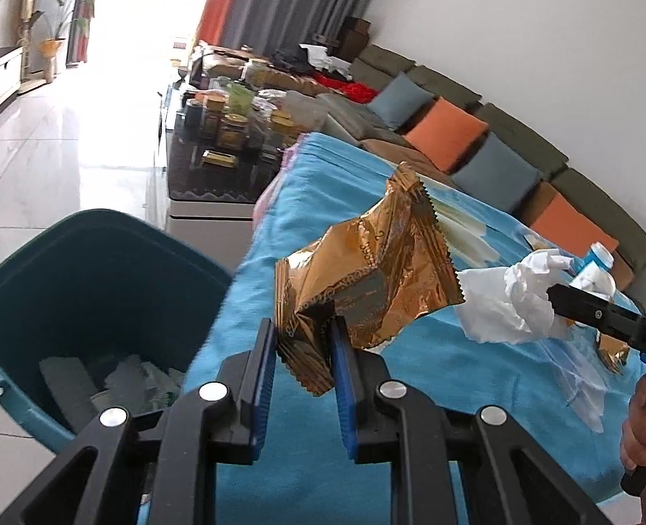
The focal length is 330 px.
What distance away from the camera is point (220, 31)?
8.711 ft

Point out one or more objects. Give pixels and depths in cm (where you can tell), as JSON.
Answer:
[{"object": "crumpled gold foil wrapper", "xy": [369, 282], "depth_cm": 11.7}, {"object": "teal trash bin", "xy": [27, 282], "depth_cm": 18.9}, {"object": "tissue", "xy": [509, 304], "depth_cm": 17.2}, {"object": "blue-clothed table", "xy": [408, 375]}, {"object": "sofa", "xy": [522, 134], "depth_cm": 161.3}, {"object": "blue-capped cup", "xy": [596, 271]}]

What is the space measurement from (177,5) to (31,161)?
2534mm

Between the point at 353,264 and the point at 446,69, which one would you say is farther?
the point at 446,69

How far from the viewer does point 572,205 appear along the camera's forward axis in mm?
1336

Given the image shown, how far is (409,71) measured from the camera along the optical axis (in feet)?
7.416

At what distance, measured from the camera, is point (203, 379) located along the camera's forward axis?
0.498 feet

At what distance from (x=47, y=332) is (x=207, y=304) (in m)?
0.166

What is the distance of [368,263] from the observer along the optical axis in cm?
11.5

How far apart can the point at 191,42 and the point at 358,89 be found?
181.8 centimetres

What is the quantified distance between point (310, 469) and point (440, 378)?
0.107 metres

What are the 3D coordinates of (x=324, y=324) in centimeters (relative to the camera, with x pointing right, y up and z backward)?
(0.1, -2.3, -12.2)

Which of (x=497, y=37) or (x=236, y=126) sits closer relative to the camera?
(x=236, y=126)

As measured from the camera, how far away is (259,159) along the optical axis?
3.342ft

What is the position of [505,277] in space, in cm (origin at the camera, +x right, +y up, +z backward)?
(10.8, -1.0, -17.6)

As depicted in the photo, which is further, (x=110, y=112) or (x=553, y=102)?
(x=110, y=112)

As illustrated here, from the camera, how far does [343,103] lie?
2.088 meters

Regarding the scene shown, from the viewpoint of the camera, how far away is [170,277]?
0.286m
